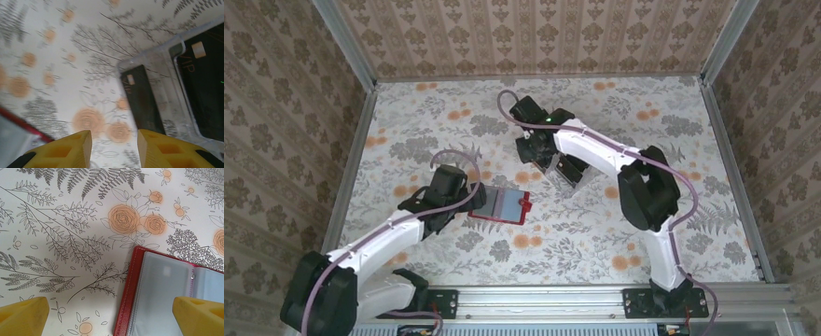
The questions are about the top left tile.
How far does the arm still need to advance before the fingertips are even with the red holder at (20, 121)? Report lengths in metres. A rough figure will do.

In the gripper's forward direction, the gap from the tips to the red holder at (20, 121) measures 0.08 m.

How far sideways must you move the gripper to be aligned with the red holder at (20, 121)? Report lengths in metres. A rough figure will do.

The off-center distance of the red holder at (20, 121) from the gripper centerline is 0.13 m left.

